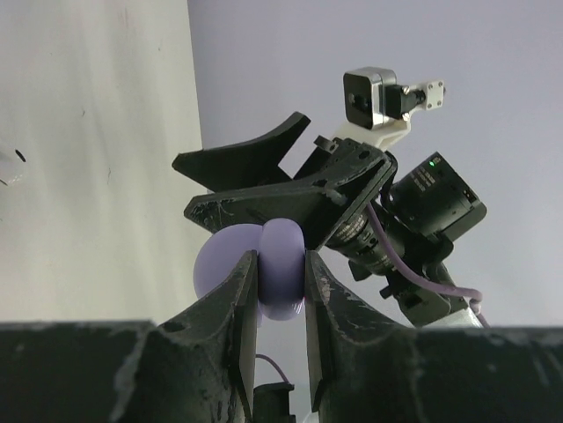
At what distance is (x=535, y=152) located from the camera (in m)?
0.73

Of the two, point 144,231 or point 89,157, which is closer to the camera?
point 89,157

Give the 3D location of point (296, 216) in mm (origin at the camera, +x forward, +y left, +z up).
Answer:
(218, -6, -4)

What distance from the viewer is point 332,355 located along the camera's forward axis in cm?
7.6

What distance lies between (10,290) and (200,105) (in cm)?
58.2

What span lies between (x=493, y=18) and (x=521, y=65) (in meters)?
0.11

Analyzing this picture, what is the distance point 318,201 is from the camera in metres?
0.22

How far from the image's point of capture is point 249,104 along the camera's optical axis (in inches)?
27.99

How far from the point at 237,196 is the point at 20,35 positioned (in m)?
0.17

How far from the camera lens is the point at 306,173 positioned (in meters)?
0.30

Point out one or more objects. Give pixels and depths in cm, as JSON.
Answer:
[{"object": "lavender charging case", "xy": [283, 265], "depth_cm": 13.9}]

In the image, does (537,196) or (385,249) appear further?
(537,196)

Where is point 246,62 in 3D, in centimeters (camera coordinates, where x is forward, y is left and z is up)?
(69.2, 8.1, 30.1)

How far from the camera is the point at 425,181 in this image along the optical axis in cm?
28.1

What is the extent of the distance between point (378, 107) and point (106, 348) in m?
0.25

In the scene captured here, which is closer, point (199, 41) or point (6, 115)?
point (6, 115)

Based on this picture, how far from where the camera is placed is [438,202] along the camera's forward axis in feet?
0.91

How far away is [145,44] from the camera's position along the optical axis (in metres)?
0.41
